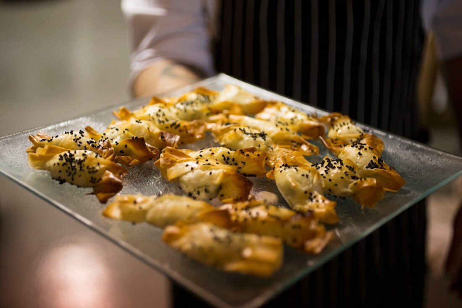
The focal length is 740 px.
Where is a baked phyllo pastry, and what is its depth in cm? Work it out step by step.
Pixel: (164, 210)
Opposite edges: (106, 206), (228, 215)
Span in pixels = √((228 − 106)² + (215 − 206)²) = 122 px
Actual span ≈ 9.0 cm
Distance from the camera = focal length × actual span / span in pixels = 740 × 9.0 / 122 = 54.6 cm
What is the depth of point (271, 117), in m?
0.685
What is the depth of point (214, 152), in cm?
62.0
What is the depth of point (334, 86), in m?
0.774
